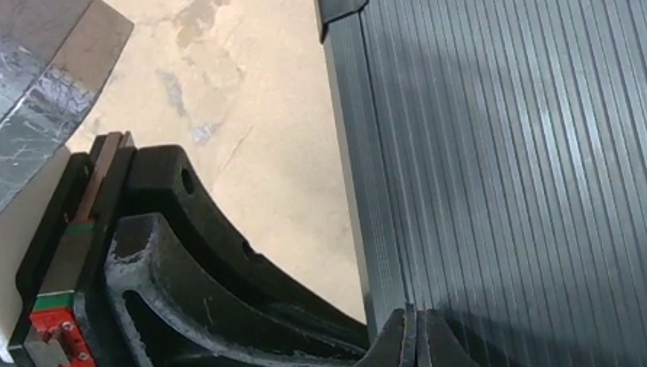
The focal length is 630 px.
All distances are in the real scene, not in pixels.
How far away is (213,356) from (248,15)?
9.13 inches

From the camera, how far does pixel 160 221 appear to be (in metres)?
0.160

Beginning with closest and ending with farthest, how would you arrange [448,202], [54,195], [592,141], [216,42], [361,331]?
[592,141] → [448,202] → [54,195] → [361,331] → [216,42]

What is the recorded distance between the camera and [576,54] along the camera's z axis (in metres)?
0.130

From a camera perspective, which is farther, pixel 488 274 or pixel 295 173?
pixel 295 173

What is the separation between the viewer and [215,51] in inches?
14.86

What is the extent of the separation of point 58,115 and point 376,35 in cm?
8.4

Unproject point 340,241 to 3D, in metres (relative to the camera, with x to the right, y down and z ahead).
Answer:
(0.009, 0.028, 0.306)

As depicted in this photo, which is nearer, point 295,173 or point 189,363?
point 189,363

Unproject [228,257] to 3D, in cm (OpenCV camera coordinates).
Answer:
(-2.6, 2.1, 18.7)

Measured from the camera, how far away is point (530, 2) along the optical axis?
13.8 centimetres

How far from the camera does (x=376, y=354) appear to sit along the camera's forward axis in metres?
0.105

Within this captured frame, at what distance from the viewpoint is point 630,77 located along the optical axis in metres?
0.122

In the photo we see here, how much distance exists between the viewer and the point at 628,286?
120 millimetres

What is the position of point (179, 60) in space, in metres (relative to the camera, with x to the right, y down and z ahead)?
(-0.086, -0.076, 0.401)

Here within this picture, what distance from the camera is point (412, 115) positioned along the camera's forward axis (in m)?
0.158

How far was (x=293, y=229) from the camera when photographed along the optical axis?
1.077 feet

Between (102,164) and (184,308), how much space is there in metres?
0.053

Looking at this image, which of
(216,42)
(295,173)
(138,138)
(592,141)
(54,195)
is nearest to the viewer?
(592,141)

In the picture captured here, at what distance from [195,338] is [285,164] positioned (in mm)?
179

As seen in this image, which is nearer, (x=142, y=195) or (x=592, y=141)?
(x=592, y=141)

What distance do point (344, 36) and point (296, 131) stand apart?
15.6 centimetres

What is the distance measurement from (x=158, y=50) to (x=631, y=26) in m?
0.342
